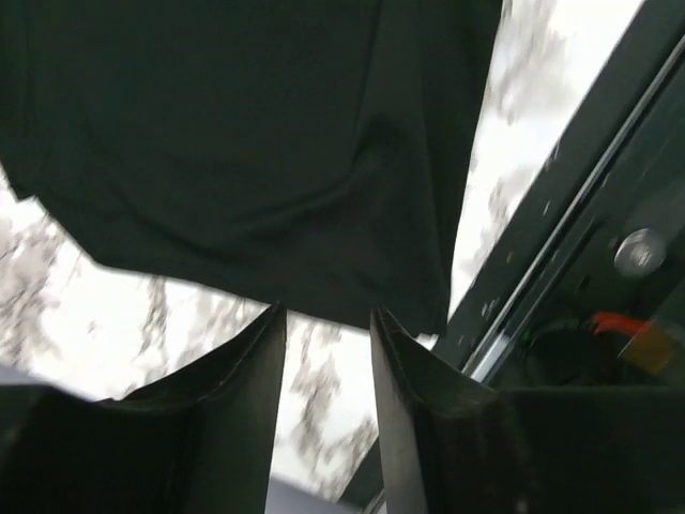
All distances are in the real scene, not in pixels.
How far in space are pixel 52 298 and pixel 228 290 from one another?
0.168 meters

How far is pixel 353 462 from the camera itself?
398 mm

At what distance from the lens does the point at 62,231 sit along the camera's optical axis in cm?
34.1

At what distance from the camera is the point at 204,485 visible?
0.217 feet

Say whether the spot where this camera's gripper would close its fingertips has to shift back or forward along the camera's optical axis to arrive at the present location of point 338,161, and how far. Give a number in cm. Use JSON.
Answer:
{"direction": "forward", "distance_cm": 13.4}

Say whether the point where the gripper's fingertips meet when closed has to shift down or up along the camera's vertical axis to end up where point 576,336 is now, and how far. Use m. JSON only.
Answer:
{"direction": "down", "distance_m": 0.037}

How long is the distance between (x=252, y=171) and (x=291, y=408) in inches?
8.48

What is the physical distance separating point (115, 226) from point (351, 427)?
265 mm

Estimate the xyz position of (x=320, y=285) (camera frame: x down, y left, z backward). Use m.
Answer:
(0.018, 0.019, -0.324)

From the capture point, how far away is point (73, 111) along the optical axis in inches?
11.75

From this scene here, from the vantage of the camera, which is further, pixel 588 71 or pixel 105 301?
pixel 105 301

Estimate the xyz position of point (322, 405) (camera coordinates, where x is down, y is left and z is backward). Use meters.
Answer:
(0.128, 0.020, -0.375)

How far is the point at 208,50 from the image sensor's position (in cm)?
27.0

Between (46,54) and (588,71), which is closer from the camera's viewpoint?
(588,71)

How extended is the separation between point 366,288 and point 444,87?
0.489 ft

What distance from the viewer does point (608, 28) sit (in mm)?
239

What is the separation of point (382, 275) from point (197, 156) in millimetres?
158

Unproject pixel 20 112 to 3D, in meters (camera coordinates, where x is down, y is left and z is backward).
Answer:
(-0.110, 0.239, -0.305)

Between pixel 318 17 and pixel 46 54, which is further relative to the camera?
pixel 46 54

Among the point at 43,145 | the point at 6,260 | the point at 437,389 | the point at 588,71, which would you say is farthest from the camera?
the point at 6,260

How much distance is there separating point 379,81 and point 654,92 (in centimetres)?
16.6

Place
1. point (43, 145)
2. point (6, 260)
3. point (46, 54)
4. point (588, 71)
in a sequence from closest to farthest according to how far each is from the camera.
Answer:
point (588, 71) → point (46, 54) → point (43, 145) → point (6, 260)

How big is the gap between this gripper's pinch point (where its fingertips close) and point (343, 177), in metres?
0.157

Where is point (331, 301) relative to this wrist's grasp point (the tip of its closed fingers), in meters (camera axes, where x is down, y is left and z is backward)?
(0.012, 0.005, -0.179)

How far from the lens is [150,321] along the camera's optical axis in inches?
14.35

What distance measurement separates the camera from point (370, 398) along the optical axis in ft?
1.198

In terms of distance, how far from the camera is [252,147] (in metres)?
0.288
